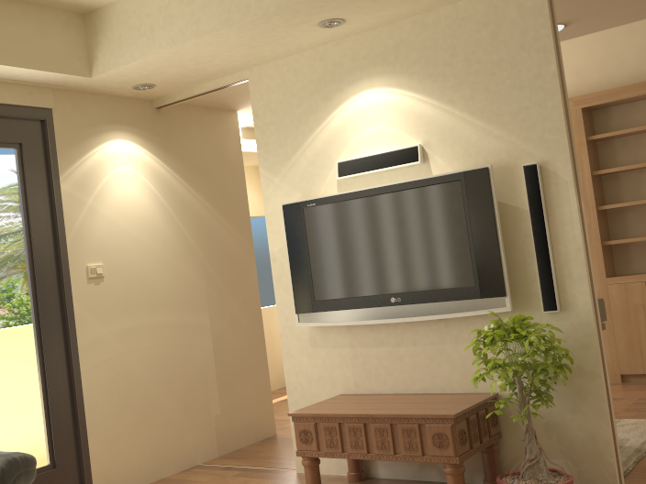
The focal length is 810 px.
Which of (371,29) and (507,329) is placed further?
(371,29)

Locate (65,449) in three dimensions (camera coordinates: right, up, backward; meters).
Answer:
(-1.55, -1.25, -4.86)

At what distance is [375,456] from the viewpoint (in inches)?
166

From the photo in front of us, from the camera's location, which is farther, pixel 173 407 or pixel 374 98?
pixel 173 407

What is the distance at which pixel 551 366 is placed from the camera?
4.21 metres

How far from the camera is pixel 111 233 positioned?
532cm

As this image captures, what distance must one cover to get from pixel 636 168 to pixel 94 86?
14.4ft

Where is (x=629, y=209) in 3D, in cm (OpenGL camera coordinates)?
(263, 28, -709)

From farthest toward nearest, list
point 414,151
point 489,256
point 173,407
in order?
point 173,407
point 414,151
point 489,256

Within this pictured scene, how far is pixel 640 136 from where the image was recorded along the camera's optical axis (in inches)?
276

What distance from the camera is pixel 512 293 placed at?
431 centimetres

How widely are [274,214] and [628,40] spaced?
3.79m

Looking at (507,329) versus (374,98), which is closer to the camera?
(507,329)

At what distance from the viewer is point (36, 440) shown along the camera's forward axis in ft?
15.6

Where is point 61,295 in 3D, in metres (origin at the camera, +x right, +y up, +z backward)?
(-1.61, -0.33, -4.96)

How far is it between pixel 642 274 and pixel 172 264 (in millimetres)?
3855

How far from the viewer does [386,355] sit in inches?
187

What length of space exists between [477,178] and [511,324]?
0.78 m

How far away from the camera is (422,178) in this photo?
14.6 ft

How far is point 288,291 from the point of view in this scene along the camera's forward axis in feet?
16.9

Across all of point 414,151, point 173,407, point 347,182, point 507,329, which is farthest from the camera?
point 173,407

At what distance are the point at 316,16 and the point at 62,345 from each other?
97.8 inches

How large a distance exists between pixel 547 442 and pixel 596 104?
3642 millimetres
